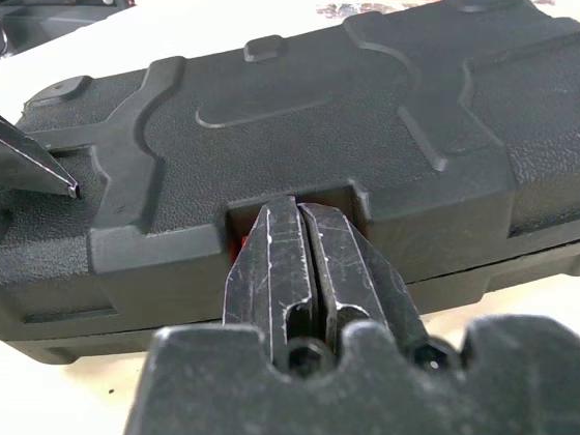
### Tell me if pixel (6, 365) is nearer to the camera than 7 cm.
No

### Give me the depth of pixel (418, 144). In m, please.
0.114 m

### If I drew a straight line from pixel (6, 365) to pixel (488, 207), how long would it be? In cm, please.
18.4 cm

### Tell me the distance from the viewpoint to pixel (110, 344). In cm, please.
14.4 cm

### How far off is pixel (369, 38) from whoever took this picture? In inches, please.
6.9 in

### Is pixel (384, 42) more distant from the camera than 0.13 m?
Yes

